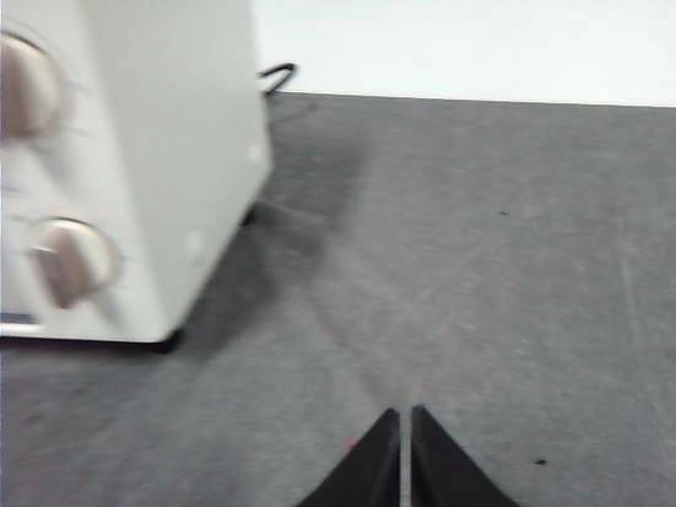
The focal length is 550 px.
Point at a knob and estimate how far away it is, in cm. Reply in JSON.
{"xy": [75, 257], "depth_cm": 23.5}
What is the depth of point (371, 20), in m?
0.629
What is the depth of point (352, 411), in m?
0.275
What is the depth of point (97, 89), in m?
0.202
